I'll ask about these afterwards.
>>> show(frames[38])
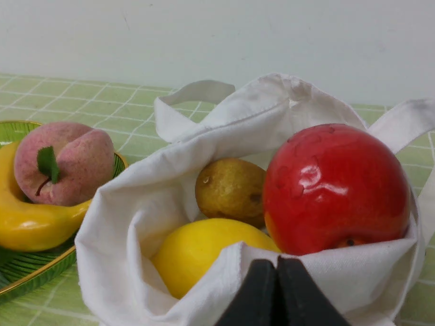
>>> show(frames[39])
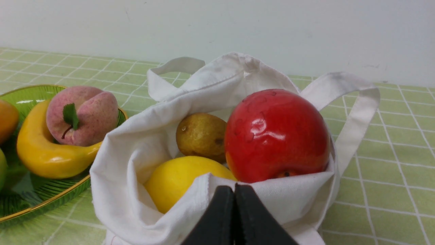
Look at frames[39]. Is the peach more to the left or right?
Left

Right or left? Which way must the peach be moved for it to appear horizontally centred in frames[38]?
Right

